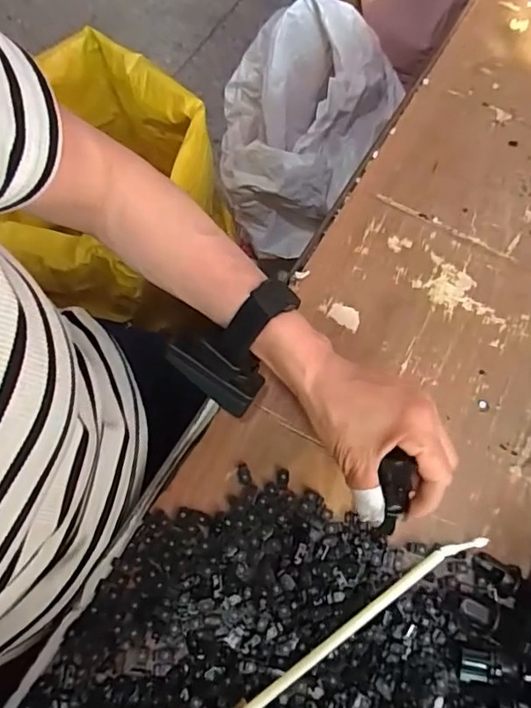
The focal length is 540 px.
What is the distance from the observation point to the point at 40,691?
389 mm

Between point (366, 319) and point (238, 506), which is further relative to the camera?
point (366, 319)

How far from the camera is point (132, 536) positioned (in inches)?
16.32

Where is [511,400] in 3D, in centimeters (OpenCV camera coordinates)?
(20.6, 3.8, 44.2)

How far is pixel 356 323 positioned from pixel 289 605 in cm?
23.0

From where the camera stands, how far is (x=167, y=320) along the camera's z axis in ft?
2.245

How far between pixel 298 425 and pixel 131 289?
0.304 m

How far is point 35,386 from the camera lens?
264 millimetres

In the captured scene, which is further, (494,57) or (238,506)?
(494,57)

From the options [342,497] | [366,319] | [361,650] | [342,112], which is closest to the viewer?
[361,650]

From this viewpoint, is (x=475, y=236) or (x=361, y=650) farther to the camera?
(x=475, y=236)

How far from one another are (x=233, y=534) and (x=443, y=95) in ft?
1.524

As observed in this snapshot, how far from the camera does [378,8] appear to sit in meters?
0.831

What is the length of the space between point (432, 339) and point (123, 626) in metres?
0.330

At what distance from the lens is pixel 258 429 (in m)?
0.441

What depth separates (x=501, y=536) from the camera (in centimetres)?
41.1

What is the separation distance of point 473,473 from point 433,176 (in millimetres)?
278

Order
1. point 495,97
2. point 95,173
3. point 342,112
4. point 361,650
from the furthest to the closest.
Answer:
1. point 342,112
2. point 495,97
3. point 361,650
4. point 95,173

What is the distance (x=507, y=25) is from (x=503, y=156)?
6.63 inches

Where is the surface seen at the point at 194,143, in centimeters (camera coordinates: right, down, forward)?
(-8.5, -25.6, 64.9)

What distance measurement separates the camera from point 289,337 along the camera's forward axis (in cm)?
34.3

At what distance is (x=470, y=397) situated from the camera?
1.460ft

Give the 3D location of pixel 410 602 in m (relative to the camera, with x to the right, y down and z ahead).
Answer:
(0.106, 0.181, 0.391)
